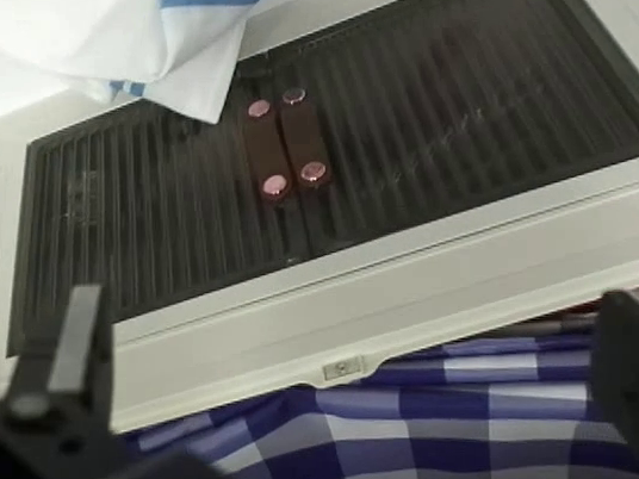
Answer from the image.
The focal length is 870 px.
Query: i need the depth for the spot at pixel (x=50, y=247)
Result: 556 millimeters.
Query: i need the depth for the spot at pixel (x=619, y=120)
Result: 488 millimeters.
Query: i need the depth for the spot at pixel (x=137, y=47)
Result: 540 millimeters.
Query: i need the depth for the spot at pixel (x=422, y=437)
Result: 510 millimeters.
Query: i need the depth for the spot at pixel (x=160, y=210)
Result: 548 millimeters.
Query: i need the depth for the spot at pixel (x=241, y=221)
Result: 522 millimeters.
